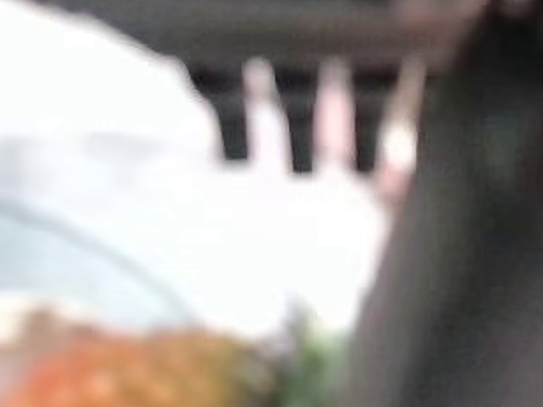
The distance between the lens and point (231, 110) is 5.1in.
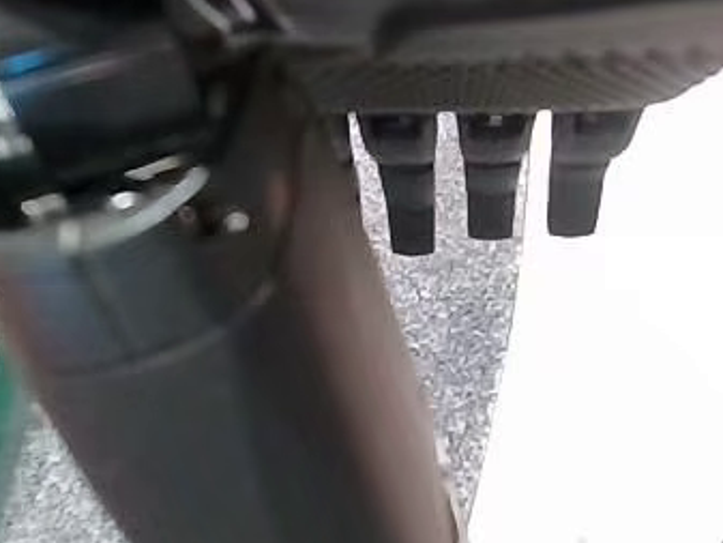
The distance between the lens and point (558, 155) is 4.8in.
